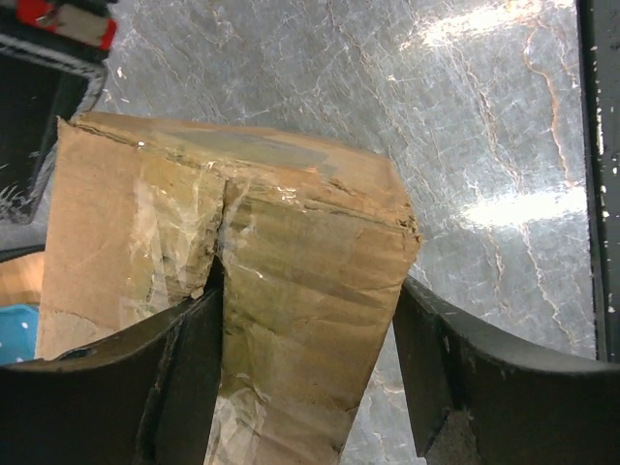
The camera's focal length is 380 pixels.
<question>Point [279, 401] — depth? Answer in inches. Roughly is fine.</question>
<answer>Approximately 4 in.</answer>
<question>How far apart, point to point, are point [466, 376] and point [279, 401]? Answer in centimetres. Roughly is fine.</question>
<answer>About 6 cm.</answer>
